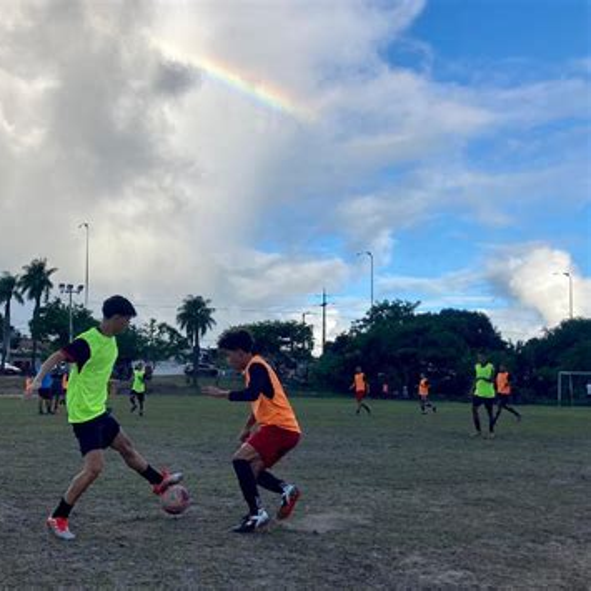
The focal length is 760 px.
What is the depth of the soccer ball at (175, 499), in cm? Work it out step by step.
Edges: (176, 484), (176, 515)
Physical span ≈ 29.4 cm
Span in the image = 515 - 484 = 31 px
Distance = focal length * physical span / span in the image = 760 * 29.4 / 31 = 720.8 cm
